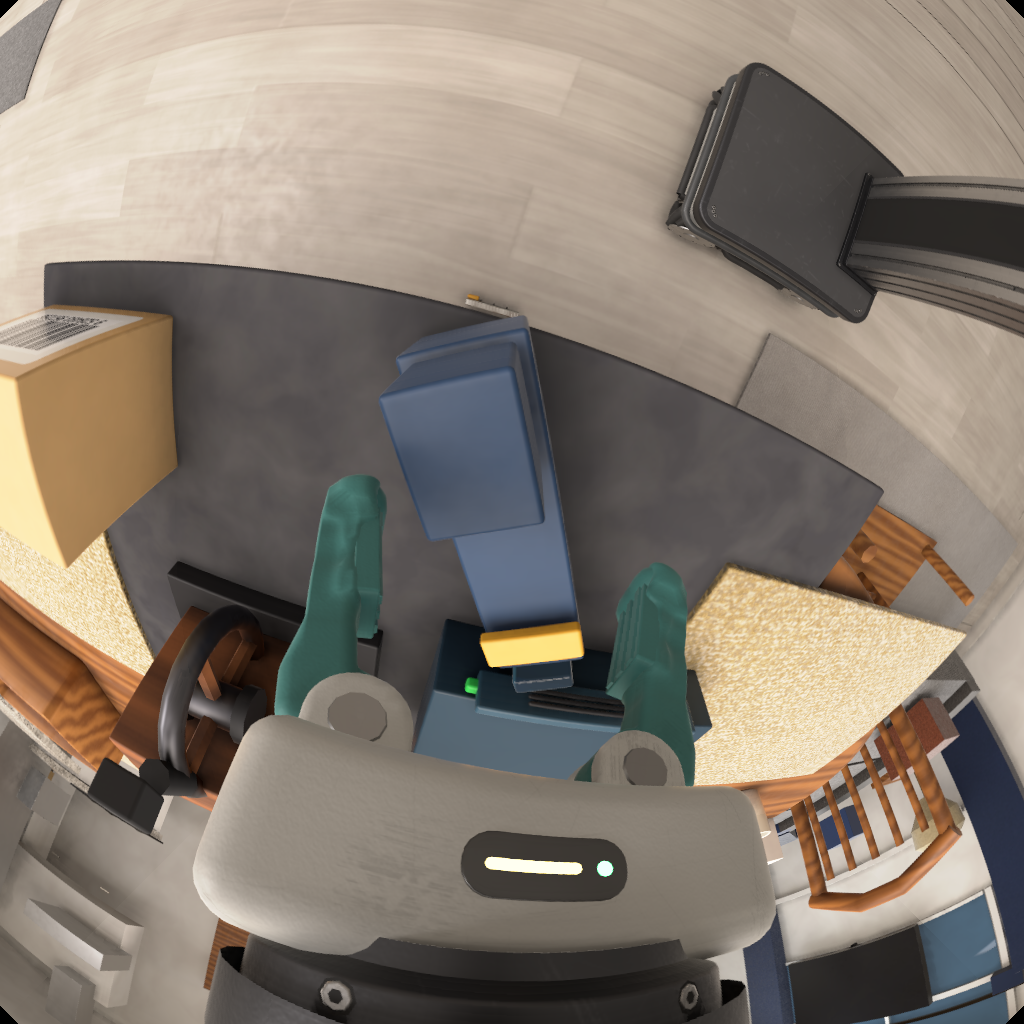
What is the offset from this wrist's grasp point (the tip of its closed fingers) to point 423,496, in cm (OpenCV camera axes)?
(-2.7, -1.6, 0.8)

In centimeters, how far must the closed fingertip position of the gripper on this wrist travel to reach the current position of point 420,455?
3.8

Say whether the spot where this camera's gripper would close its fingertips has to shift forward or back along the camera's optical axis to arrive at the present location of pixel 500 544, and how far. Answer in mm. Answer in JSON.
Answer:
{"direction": "forward", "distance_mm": 67}

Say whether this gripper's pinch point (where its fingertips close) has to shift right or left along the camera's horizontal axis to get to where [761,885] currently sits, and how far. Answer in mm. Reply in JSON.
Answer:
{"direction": "right", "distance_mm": 33}

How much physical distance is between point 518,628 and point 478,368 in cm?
14.6

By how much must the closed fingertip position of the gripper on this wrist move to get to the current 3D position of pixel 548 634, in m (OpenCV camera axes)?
(0.018, 0.049, 0.082)

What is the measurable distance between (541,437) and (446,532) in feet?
0.176

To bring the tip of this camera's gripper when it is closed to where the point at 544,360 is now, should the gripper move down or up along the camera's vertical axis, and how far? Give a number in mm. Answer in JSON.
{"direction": "up", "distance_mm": 81}

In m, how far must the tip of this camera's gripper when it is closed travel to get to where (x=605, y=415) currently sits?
0.109

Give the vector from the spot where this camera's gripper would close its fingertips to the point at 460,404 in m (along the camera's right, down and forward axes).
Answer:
(-0.014, -0.041, -0.008)

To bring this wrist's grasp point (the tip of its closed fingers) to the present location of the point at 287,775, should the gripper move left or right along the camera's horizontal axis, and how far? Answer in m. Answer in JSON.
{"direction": "left", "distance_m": 0.023}

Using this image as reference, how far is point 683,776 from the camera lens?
0.065m

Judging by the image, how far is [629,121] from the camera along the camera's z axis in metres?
0.629

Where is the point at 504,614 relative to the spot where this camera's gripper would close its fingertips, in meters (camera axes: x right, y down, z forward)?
(-0.004, 0.041, 0.092)

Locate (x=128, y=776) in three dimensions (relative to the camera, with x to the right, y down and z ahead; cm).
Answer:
(-16.1, 11.1, 10.3)

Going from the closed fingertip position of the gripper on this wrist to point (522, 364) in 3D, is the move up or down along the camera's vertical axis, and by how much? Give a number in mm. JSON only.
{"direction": "up", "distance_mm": 64}

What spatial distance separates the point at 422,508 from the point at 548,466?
5.8cm

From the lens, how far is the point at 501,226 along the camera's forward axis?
783 mm

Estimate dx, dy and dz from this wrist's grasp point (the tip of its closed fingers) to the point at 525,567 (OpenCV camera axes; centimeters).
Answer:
(0.7, 1.5, 7.4)

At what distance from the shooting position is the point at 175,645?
0.763ft
